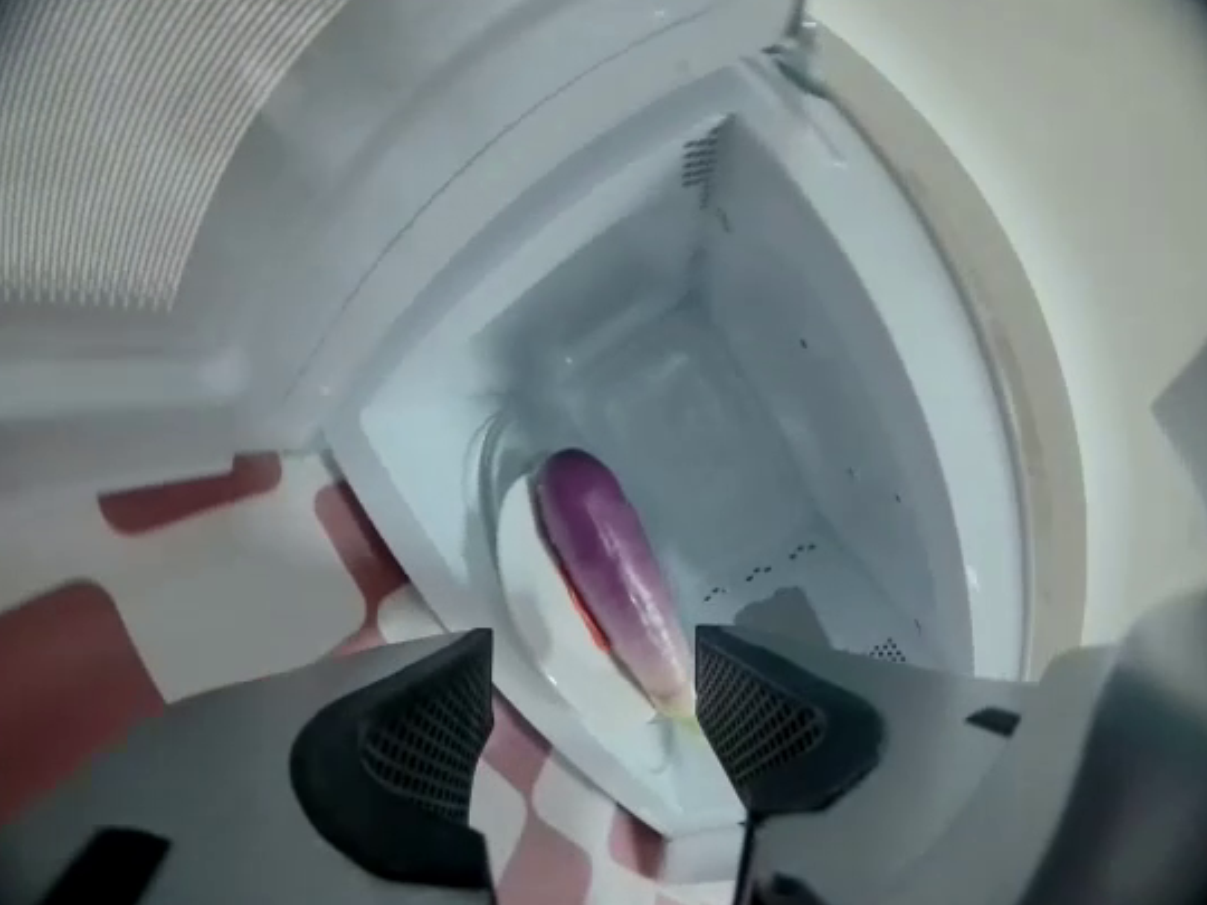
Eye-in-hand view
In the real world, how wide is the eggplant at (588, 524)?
4.1 cm

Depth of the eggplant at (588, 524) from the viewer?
15.3 cm

